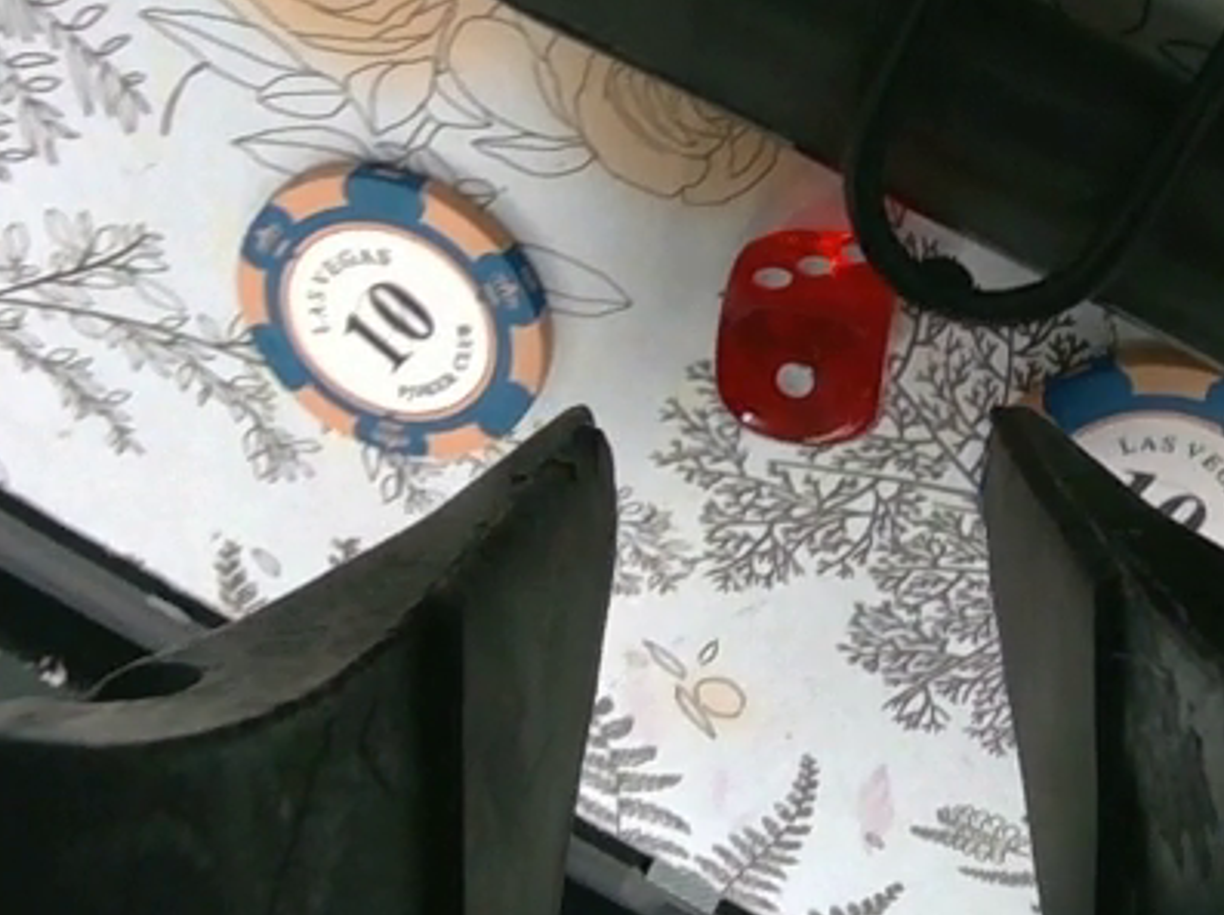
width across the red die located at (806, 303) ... 1.8 centimetres
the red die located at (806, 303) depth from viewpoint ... 13.8 centimetres
